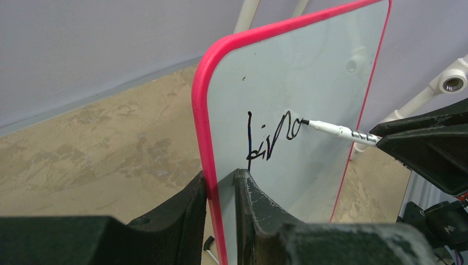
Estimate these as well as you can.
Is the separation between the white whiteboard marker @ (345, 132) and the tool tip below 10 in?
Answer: yep
